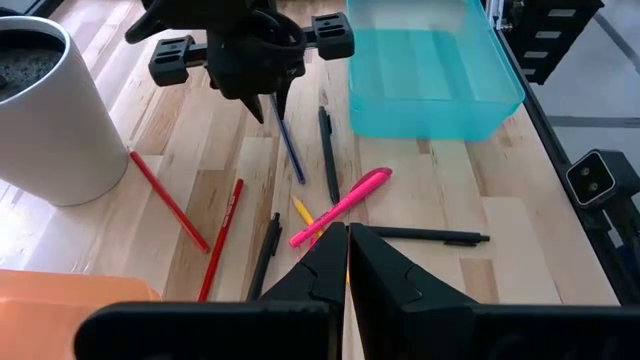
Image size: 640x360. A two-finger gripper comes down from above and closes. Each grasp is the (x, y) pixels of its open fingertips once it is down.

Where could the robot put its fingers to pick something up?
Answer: [[333, 196], [355, 217]]

